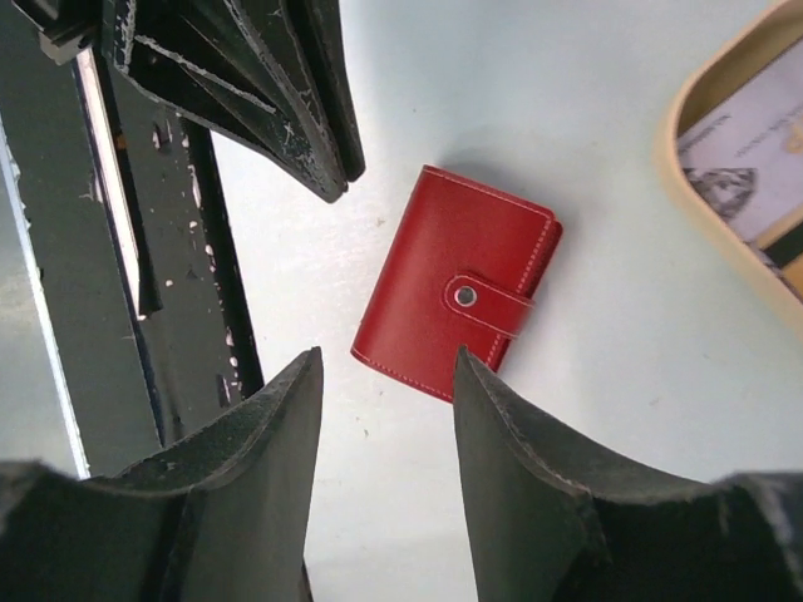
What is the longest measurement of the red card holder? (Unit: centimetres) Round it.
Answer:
10 cm
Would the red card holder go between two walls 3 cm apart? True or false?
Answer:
False
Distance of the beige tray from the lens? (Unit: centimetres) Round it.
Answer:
23 cm
